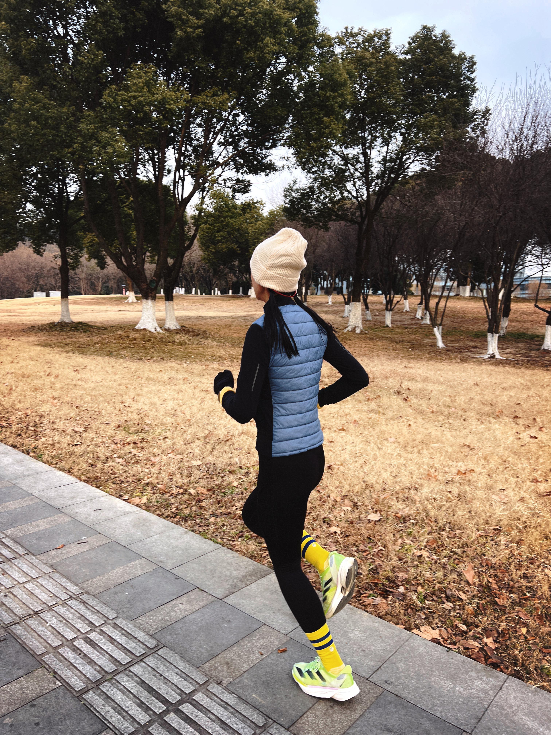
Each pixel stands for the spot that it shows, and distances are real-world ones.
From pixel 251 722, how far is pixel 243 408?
1368mm

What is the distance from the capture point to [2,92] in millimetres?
18344

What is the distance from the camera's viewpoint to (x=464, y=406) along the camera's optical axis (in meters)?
8.92

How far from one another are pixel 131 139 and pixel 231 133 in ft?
16.8

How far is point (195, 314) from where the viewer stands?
35.8 metres

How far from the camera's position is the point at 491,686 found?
2406 millimetres

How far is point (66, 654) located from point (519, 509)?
3907 millimetres

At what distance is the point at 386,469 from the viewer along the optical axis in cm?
557

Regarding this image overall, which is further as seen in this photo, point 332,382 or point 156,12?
point 156,12

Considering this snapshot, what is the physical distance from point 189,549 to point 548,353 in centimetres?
1735

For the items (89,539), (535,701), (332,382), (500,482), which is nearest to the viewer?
(535,701)

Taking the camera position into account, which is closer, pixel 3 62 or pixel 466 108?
pixel 3 62

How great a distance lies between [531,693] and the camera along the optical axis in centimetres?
237

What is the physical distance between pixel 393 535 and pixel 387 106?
1974cm

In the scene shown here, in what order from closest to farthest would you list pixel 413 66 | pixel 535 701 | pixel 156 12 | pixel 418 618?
pixel 535 701
pixel 418 618
pixel 156 12
pixel 413 66

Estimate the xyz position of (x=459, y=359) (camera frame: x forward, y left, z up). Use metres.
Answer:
(16.44, -6.19, 0.27)

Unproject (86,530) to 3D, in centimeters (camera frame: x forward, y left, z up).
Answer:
(398, 154, -133)

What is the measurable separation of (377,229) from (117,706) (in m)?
26.4

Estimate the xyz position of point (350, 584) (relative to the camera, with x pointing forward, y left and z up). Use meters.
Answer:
(2.39, -0.37, -1.06)

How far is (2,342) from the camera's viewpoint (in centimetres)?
1739

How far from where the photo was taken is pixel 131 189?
1862cm

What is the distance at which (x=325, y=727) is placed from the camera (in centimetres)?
211

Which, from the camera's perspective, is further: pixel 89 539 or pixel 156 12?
pixel 156 12
